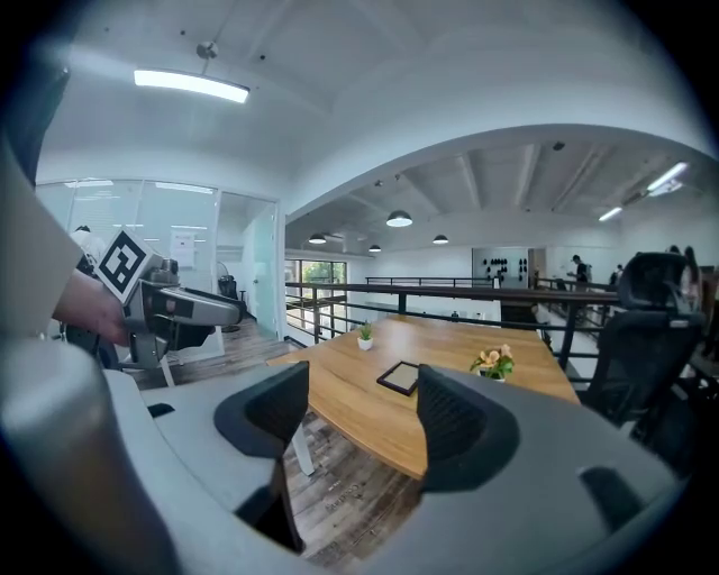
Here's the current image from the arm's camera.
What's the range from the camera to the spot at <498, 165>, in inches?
roughly 101.7 in
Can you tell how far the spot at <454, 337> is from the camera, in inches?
roughly 31.1 in
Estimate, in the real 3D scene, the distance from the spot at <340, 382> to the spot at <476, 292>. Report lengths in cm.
roughly 103.9 cm
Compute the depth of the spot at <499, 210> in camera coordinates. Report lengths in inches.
roughly 165.1 in
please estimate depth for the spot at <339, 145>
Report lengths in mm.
roughly 1791 mm
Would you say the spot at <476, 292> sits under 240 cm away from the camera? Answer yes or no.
yes
